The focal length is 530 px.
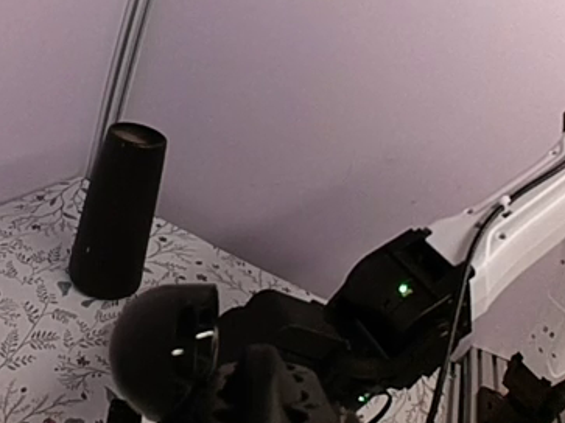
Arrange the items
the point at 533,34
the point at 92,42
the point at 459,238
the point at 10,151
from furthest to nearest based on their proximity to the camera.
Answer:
the point at 92,42, the point at 10,151, the point at 533,34, the point at 459,238

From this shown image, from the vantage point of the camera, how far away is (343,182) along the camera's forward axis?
2.690 feet

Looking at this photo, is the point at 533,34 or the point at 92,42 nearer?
the point at 533,34

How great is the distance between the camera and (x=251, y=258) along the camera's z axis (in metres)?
0.908

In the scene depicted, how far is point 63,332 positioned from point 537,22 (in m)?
0.738

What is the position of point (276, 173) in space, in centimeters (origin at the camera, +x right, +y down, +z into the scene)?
(-1.0, -6.1, 85.1)

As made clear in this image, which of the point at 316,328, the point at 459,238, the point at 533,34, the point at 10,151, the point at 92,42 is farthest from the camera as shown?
the point at 92,42

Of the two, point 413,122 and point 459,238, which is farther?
point 413,122

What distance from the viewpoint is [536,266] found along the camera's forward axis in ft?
2.511

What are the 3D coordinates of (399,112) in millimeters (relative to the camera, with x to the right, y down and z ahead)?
(173, -144, 763)

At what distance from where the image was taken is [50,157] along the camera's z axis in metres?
0.816

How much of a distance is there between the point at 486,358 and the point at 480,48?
49.0 centimetres

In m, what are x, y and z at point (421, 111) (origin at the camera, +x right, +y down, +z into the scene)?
(0.204, -0.145, 0.751)

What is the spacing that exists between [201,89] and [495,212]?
24.02 inches

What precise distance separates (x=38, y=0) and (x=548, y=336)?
75.5 centimetres

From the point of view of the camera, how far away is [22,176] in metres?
0.764

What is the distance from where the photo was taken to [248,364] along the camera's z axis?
3.44 inches

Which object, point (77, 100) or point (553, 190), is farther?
point (77, 100)

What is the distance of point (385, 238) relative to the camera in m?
0.823

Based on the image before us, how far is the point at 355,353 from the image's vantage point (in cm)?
32.3

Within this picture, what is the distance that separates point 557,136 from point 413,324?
0.519 meters

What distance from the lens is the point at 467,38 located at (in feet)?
2.295

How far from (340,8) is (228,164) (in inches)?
12.28
